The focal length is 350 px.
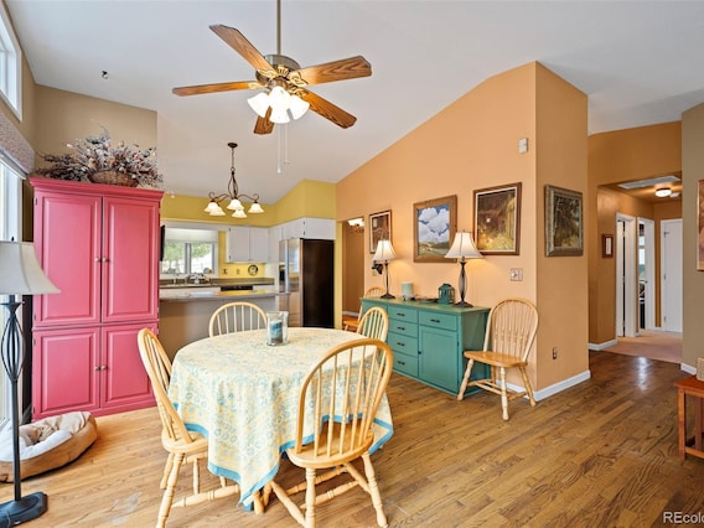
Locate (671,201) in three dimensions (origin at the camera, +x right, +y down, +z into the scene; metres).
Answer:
(5.50, -1.08, 6.08)

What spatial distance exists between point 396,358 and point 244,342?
236 centimetres

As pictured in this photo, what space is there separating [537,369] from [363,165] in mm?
3767

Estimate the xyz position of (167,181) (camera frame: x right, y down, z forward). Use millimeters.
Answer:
(-3071, -1372, 5751)

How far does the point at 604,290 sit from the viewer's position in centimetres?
516

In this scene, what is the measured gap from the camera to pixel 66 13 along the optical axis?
7.98 ft

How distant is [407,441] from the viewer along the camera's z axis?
247 cm

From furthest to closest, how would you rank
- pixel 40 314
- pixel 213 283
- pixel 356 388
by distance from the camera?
pixel 213 283
pixel 40 314
pixel 356 388

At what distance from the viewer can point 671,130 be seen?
4.34 metres

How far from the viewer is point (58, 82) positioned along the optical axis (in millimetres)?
3124

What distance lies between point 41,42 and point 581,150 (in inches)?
196

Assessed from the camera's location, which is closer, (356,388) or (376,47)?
(356,388)

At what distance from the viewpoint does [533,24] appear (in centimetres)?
275

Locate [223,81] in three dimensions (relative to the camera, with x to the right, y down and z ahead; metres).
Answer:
(-1.25, -1.78, 3.37)

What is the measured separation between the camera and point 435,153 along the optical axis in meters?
4.28

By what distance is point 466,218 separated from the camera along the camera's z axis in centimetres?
391

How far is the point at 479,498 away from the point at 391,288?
10.7 ft

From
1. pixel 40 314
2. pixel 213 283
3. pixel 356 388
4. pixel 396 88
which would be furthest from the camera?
pixel 213 283

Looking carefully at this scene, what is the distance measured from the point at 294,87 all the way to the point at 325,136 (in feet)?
8.74

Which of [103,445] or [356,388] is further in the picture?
[103,445]

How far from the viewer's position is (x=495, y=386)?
3270mm

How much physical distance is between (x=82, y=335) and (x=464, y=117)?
13.9 ft

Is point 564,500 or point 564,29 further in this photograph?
point 564,29
